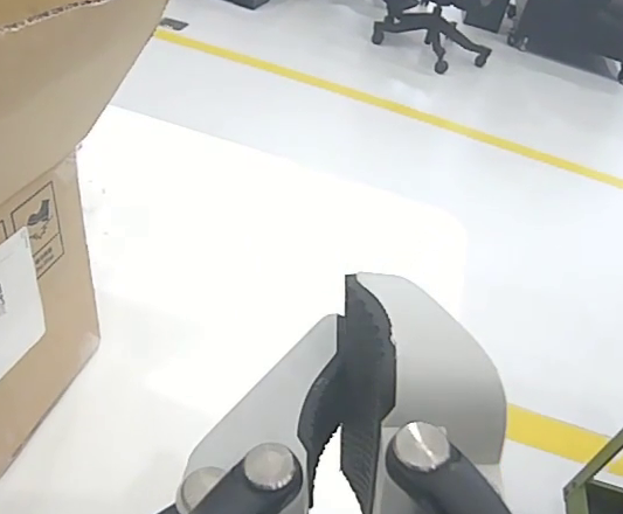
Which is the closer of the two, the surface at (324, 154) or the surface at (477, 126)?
The surface at (324, 154)
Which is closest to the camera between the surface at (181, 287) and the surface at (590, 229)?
The surface at (181, 287)
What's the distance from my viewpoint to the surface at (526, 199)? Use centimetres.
233 cm
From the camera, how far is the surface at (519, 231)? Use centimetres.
211 cm
